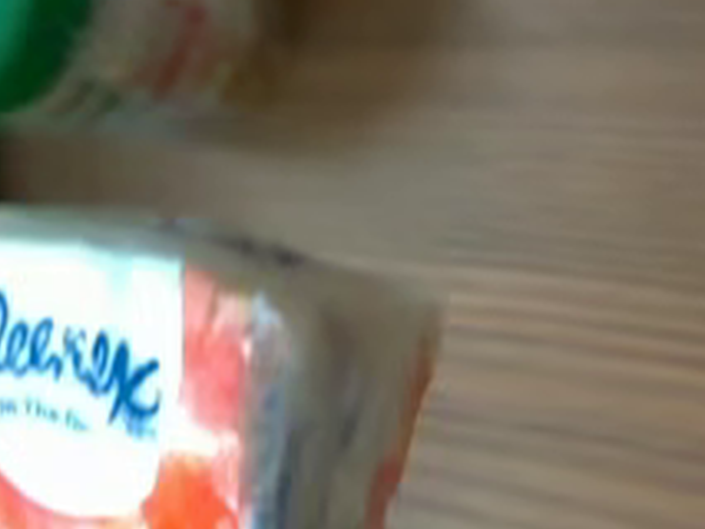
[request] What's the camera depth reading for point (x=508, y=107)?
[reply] Looking through the camera, point (x=508, y=107) is about 23.2cm away.
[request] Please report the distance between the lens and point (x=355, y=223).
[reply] The distance from the camera to point (x=355, y=223) comes out to 25.2cm.
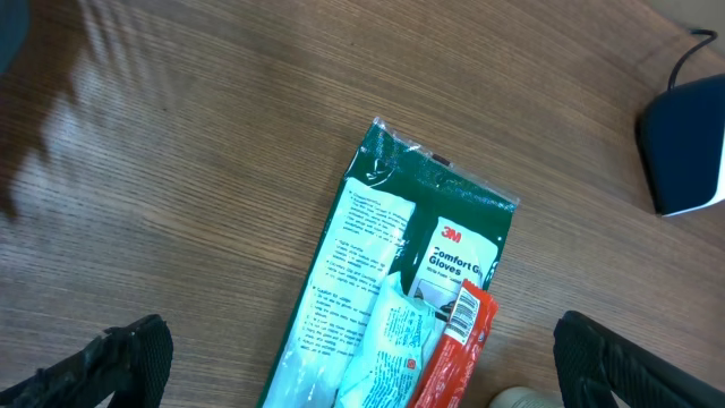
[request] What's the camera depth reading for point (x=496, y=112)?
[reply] Looking through the camera, point (x=496, y=112) is about 31.7cm away.
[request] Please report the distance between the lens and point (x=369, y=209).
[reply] The distance from the camera to point (x=369, y=209) comes out to 25.1cm.
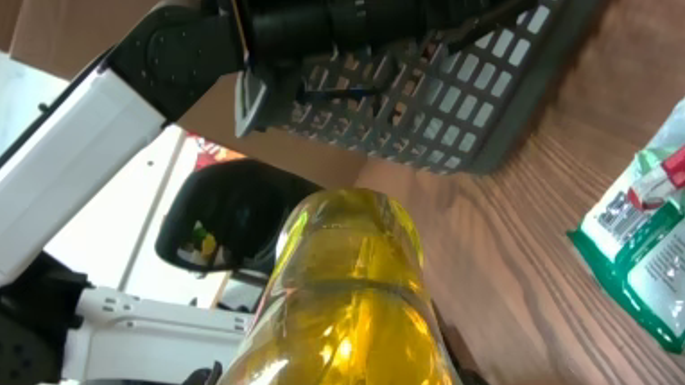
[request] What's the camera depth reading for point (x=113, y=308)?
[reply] Looking through the camera, point (x=113, y=308) is about 44.7cm away.
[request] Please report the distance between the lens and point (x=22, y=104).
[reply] The distance from the camera to point (x=22, y=104) comes out to 250.0cm.
